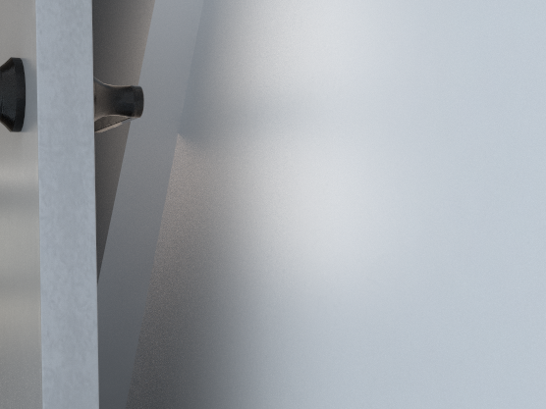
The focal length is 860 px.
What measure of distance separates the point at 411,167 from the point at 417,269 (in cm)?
6

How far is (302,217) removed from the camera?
67 centimetres

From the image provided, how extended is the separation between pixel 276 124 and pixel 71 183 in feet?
0.54

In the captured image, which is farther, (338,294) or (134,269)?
(134,269)

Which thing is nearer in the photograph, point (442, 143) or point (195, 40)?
point (442, 143)

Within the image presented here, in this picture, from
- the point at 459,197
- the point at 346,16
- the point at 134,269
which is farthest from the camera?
the point at 134,269

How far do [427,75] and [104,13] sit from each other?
57cm

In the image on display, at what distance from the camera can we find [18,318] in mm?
769

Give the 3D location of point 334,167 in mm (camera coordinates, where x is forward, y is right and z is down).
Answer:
(623, 44, -27)

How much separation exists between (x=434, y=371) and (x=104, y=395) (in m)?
0.72

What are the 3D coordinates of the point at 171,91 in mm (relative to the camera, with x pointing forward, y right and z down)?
(922, -103, -117)

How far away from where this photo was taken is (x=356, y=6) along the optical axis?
590 millimetres

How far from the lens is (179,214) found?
0.96 meters

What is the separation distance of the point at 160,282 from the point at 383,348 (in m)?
0.50

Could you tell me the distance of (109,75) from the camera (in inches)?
38.6

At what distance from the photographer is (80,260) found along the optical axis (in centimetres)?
68

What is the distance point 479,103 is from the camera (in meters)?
0.46

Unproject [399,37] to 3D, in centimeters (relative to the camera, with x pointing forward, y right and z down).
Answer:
(54, 8, -11)

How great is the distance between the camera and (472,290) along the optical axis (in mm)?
471

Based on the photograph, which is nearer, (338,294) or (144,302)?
(338,294)

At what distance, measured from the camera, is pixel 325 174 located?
0.64 metres

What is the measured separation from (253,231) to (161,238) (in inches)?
10.9

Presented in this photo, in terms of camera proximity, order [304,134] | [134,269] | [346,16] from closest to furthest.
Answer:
[346,16], [304,134], [134,269]
